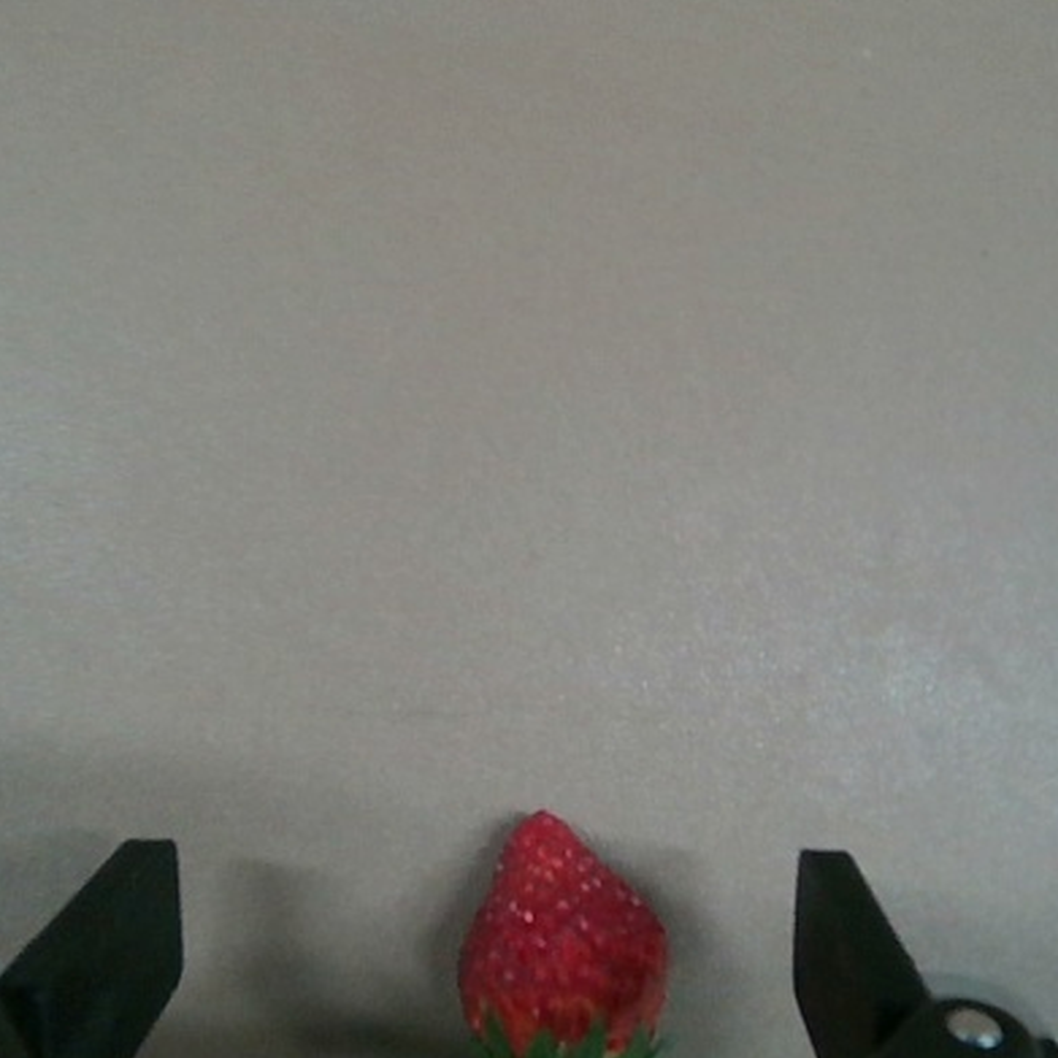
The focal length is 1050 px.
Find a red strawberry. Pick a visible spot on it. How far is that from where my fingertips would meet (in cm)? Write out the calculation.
Where the fingertips would meet: at (489, 908), depth ≈ 16.4 cm
Red strawberry: at (561, 980), depth ≈ 15.0 cm
Ahead = object depth - fingertip depth = 15.0 - 16.4 = -1.4 cm
Right of the fingertips ≈ 1.1 cm
Down from the fingertips ≈ 0.5 cm
Distance = sqrt(ahead^2 + right^2 + down^2) = sqrt((-1.4)^2 + 1.1^2 + 0.5^2) = 1.8 cm
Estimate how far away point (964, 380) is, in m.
0.197
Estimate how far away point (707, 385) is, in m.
0.189
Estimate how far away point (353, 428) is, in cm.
17.8
